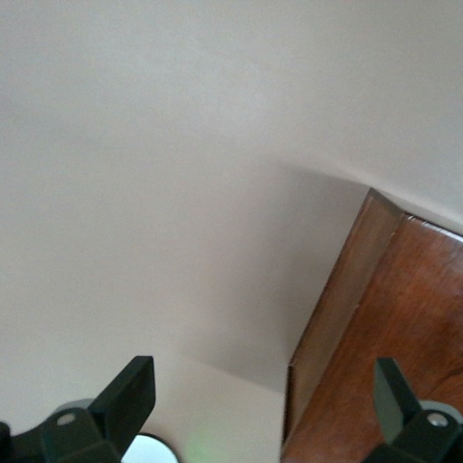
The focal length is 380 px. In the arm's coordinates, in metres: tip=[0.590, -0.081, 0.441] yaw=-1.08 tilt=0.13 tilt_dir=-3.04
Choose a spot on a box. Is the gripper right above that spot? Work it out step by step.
Box: pixel (439, 328)
Where the gripper would land: (295, 215)
Gap right in the picture ≈ 0.163 m
Gap up in the picture ≈ -0.093 m
Picture right, in the arm's axes = (cos(yaw), sin(yaw)) = (cos(-1.08), sin(-1.08)) = (0.471, -0.882)
Picture up, in the arm's axes = (-sin(yaw), cos(yaw)) = (0.882, 0.471)
Move = gap right · picture right + gap up · picture up = 0.163 · (0.471, -0.882) + (-0.093) · (0.882, 0.471) = (-0.005, -0.188) m
Target = tip + move = (0.590, -0.081) + (-0.005, -0.188) = (0.585, -0.269) m
Distance to move = √((-0.005)² + (-0.188)²) = 0.188 m
Lined up (within 0.02 m)? 0.188 ≥ 0.02, so no
